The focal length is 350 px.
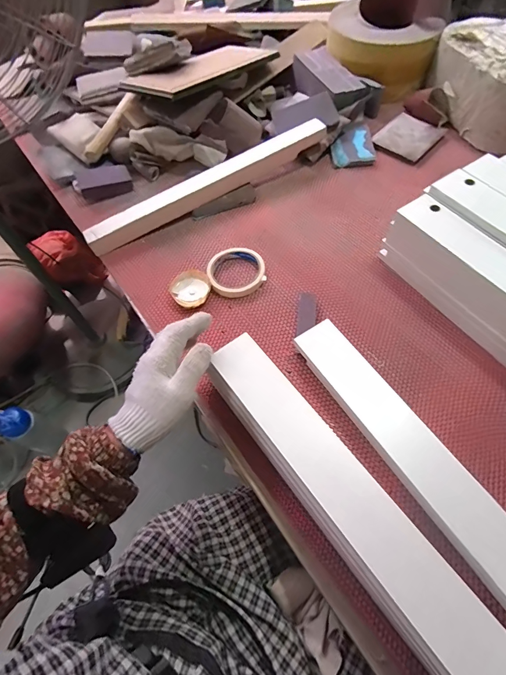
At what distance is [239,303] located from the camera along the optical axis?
0.55m

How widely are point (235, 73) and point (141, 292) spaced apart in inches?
18.96

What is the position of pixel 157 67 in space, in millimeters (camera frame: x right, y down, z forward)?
(-182, -516, 668)

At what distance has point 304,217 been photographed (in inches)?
24.53

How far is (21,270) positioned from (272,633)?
1103 mm

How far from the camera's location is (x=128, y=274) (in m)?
0.60

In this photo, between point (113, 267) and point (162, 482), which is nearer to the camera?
point (113, 267)

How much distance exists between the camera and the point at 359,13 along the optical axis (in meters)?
0.75

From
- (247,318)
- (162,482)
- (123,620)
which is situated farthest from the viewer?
(162,482)

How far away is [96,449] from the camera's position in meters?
0.35

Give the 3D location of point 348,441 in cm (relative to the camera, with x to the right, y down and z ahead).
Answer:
(12.1, 13.2, 44.3)

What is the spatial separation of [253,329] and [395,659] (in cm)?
40.2

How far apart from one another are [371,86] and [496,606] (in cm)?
86.4

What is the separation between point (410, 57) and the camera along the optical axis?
721 millimetres

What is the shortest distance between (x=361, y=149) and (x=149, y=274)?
47.5cm

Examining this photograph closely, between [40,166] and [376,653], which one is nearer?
[376,653]

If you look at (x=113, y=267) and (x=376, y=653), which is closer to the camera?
(x=376, y=653)

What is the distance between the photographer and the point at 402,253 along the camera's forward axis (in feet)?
1.78

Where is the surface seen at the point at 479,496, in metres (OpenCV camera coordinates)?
(0.249, 0.174, 0.385)

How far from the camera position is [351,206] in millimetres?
632

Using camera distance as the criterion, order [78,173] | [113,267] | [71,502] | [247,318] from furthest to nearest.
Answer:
[78,173] > [113,267] > [247,318] > [71,502]

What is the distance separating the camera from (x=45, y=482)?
12.76 inches

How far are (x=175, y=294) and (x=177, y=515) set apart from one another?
33.3 cm
